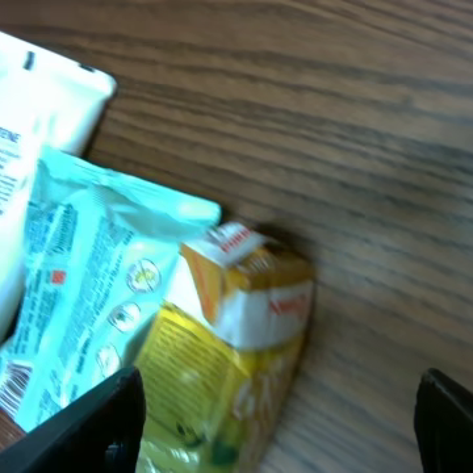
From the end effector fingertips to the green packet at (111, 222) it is 4.0 inches.
